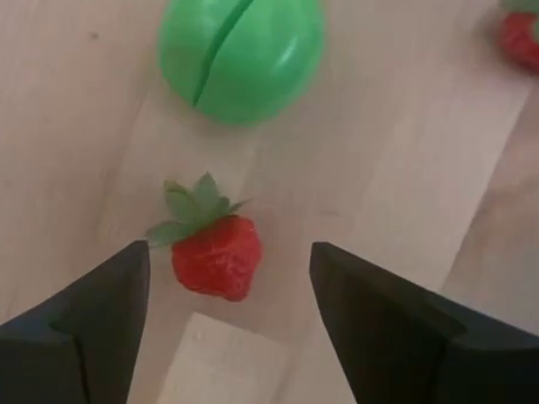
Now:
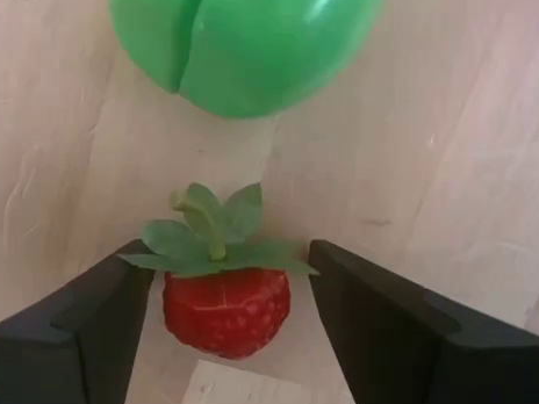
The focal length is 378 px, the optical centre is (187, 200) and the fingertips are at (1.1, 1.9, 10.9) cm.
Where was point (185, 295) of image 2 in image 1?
[187, 249]
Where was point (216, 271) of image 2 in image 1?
[206, 224]
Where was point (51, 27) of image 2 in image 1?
[112, 59]
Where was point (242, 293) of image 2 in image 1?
[224, 238]
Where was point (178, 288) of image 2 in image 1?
[181, 246]
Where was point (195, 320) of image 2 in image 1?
[195, 266]
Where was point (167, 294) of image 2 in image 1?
[175, 252]
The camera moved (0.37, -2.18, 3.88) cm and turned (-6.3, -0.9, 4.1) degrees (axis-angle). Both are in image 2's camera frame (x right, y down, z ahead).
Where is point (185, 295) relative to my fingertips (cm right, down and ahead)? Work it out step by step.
In image 1: (187, 249)
Lens distortion: small
With the camera's turn undone = (187, 249) rotated by (6.3, 0.9, -4.1) degrees = (195, 207)
Parallax in y = 207 - 295 = -88 px
Pixels from centre = 207 - 200 = 7 px
Depth = (focal length * move down - pixels from centre * move ahead) / parallax = (378 * (-2.18) - 7 * 3.88) / (-88) = (-824.04 - 27.16) / (-88) = -851.2 / (-88) = 9.7 cm
Right of the camera = (x - centre x) * depth / focal length = (185 - 187) * 9.7 / 378 = -0.1 cm
Down from the camera = (y - centre y) * depth / focal length = (295 - 200) * 9.7 / 378 = 2.4 cm
Offset = (right, down, depth) - fingertips = (-0.1, 2.4, 9.7) - (1.1, 1.9, 10.9) = (-1.2, 0.5, -1.2) cm
Between the fingers? yes
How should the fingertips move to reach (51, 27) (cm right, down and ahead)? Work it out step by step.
In image 1: (112, 59)
Lens distortion: small
With the camera's turn undone = (112, 59) rotated by (6.3, 0.9, -4.1) degrees = (103, 16)
Parallax in x = 103 - 51 = 52 px
Pixels from centre = 103 - 187 = -84 px
Depth = (focal length * move right - pixels from centre * move ahead) / parallax = (378 * 0.37 - (-84) * 3.88) / 52 = (139.86 - (-325.92)) / 52 = 465.78 / 52 = 9.0 cm
Right of the camera = (x - centre x) * depth / focal length = (51 - 187) * 9.0 / 378 = -3.2 cm
Down from the camera = (y - centre y) * depth / focal length = (27 - 200) * 9.0 / 378 = -4.1 cm
Offset = (right, down, depth) - fingertips = (-3.2, -4.1, 9.0) - (1.1, 1.9, 10.9) = (-4.3, -6.0, -1.9) cm
Between the fingers? no
